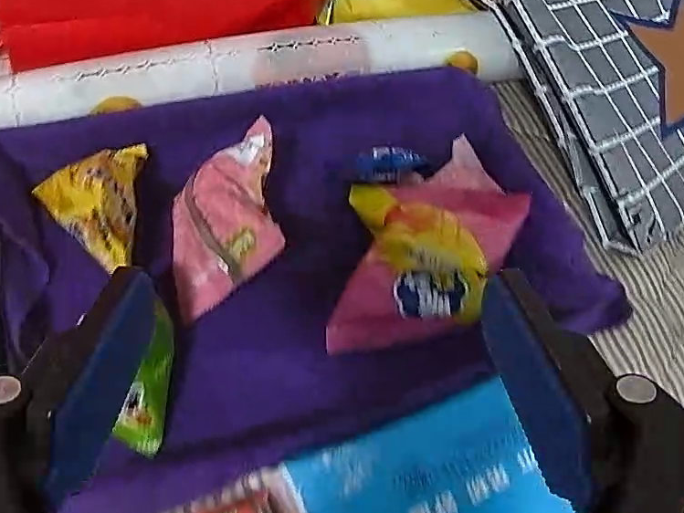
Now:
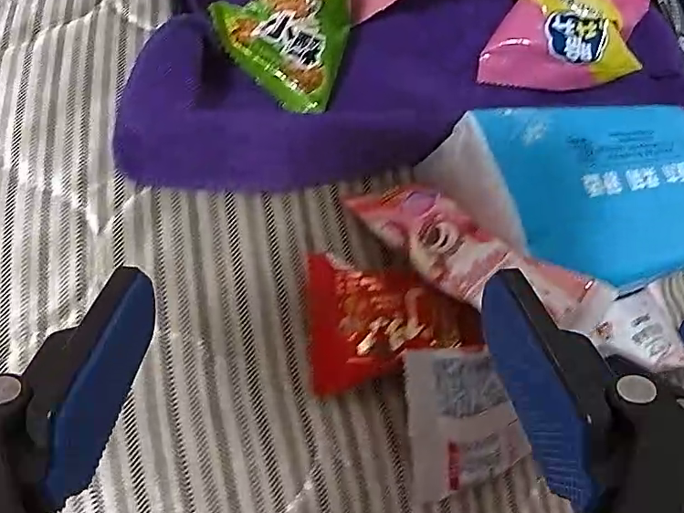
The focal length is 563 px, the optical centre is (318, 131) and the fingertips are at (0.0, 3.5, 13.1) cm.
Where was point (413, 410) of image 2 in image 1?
out of view
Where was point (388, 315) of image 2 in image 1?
out of view
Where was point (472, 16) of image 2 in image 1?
[323, 259]
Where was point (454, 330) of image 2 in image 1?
out of view
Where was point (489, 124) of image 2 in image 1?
[304, 482]
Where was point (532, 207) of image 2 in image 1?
out of view
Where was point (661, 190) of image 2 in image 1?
[509, 486]
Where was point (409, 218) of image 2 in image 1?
out of view
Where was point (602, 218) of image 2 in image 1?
out of view
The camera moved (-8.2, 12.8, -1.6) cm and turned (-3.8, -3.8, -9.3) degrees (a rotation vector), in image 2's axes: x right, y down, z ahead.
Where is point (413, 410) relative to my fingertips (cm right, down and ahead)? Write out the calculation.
In image 1: out of view, so can't triangulate
Estimated depth ~ 18.1 cm
Right of the camera ~ 3.4 cm
Down from the camera ~ 9.9 cm
From the fingertips = (right, down, depth) - fingertips = (3.4, 9.9, 18.1) - (0.0, 3.5, 13.1) = (3.4, 6.4, 5.0) cm
Between the fingers? no
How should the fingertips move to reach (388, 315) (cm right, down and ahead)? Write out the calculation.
In image 1: out of view, so can't triangulate
Estimated depth ~ 20.0 cm
Right of the camera ~ 2.6 cm
Down from the camera ~ 6.8 cm
From the fingertips = (right, down, depth) - fingertips = (2.6, 6.8, 20.0) - (0.0, 3.5, 13.1) = (2.6, 3.3, 6.9) cm
Between the fingers? no
